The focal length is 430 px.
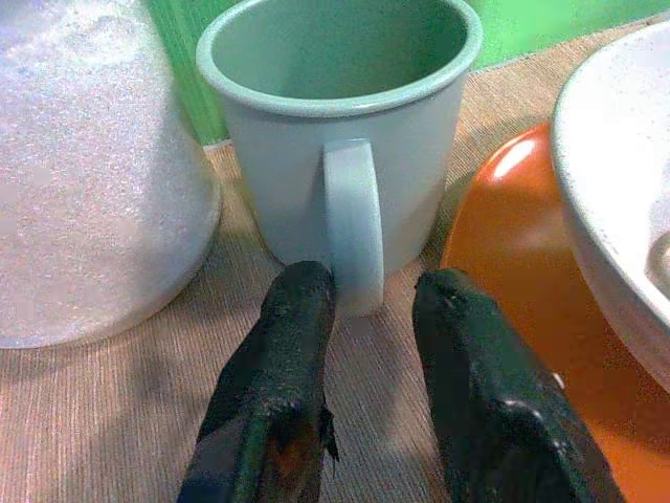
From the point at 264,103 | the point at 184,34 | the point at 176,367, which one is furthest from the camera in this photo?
the point at 184,34

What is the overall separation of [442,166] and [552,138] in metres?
0.04

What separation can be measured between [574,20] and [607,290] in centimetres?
25.2

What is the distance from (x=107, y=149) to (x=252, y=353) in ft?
0.27

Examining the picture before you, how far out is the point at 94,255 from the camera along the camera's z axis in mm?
127

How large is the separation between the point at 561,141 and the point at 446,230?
0.257 ft

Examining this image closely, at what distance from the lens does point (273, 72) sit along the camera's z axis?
0.16 metres

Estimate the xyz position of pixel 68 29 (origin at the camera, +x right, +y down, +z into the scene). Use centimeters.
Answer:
(-6.8, -5.6, 10.7)

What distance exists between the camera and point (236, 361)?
6.9cm

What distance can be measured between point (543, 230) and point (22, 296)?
18.1 centimetres

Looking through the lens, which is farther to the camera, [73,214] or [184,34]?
[184,34]

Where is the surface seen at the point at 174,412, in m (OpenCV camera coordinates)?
(-0.056, 0.055, 0.146)

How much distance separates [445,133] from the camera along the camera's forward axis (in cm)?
13.1

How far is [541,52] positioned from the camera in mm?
270

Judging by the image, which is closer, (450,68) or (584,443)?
(584,443)

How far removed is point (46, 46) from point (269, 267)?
102 mm

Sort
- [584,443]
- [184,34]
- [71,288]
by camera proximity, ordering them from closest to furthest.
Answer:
[584,443] → [71,288] → [184,34]

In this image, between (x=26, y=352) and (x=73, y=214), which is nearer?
(x=73, y=214)

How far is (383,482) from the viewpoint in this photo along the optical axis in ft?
0.41

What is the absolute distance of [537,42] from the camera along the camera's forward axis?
26.6 cm

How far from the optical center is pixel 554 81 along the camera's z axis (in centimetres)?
25.0

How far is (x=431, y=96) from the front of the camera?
114mm

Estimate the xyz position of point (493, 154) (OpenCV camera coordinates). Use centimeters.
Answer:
(6.8, -4.3, 18.7)
